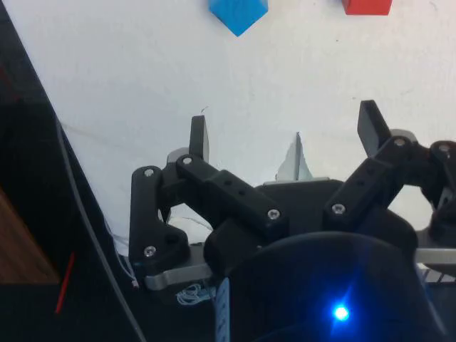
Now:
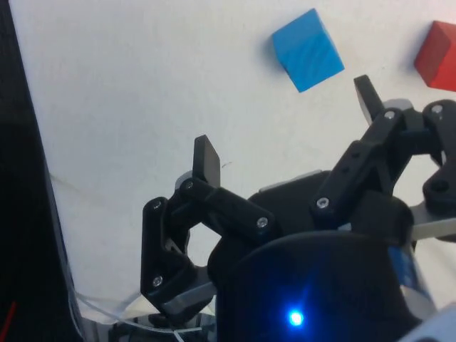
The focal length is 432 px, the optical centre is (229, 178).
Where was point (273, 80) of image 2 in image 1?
[223, 29]
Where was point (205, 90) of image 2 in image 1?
[169, 46]
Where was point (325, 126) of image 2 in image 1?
[279, 62]
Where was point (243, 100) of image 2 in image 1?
[202, 49]
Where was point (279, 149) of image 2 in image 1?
[245, 89]
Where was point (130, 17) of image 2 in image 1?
out of view
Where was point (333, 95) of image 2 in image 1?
[278, 33]
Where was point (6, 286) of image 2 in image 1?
[64, 239]
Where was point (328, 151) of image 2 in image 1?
[287, 84]
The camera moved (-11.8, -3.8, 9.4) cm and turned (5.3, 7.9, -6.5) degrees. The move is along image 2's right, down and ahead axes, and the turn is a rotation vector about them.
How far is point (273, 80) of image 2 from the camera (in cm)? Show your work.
In image 1: (223, 29)
Lens distortion: small
Corrected for the turn = (223, 29) rotated by (-5.3, -7.9, 6.5) degrees = (178, 68)
Parallax in x = 178 - 273 = -95 px
Pixels from centre = 178 - 229 = -51 px
Depth = (focal length × move right - pixels from centre × move ahead) / parallax = (432 × (-11.8) - (-51) × 9.4) / (-95) = (-5097.6 - (-479.4)) / (-95) = -4618.2 / (-95) = 48.6 cm
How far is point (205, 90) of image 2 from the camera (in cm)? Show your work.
In image 1: (169, 46)
Lens distortion: small
Corrected for the turn = (169, 46) rotated by (-5.3, -7.9, 6.5) degrees = (122, 76)
Parallax in x = 122 - 205 = -83 px
Pixels from centre = 122 - 229 = -107 px
Depth = (focal length × move right - pixels from centre × move ahead) / parallax = (432 × (-11.8) - (-107) × 9.4) / (-83) = (-5097.6 - (-1005.8)) / (-83) = -4091.8 / (-83) = 49.3 cm
